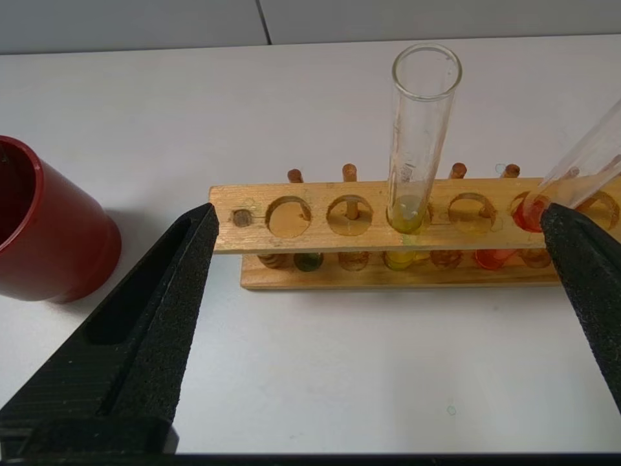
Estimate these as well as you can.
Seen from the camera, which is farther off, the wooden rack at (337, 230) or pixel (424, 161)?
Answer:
wooden rack at (337, 230)
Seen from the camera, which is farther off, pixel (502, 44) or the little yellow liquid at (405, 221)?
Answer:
pixel (502, 44)
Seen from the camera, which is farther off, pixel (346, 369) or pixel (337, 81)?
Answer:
pixel (337, 81)
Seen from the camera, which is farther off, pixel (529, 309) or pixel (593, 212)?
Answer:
pixel (529, 309)
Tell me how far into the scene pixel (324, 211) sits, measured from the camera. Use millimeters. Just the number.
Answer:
211
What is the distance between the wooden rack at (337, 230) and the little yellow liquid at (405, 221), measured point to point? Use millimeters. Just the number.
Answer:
35
